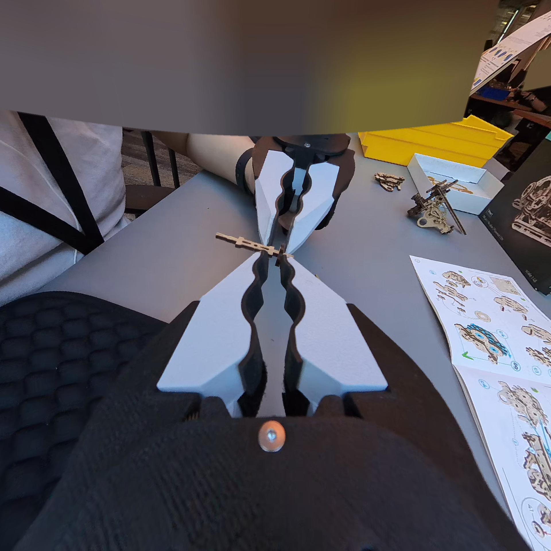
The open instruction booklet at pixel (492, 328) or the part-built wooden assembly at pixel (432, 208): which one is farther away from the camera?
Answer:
The part-built wooden assembly is further.
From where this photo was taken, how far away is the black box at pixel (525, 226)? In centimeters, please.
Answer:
33.4 cm.
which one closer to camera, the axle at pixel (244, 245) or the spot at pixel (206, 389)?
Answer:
The nearer one is the spot at pixel (206, 389).
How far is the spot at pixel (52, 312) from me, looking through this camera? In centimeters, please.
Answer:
Estimated at 16.7 cm.
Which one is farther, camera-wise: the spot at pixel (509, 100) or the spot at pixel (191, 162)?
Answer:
The spot at pixel (509, 100) is farther.
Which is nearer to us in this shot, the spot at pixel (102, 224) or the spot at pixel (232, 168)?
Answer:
The spot at pixel (102, 224) is closer.
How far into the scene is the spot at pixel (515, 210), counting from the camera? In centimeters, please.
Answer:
I'd say 35.6 cm.
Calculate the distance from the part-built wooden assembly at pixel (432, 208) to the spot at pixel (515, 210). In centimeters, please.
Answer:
Roughly 12.9 cm.
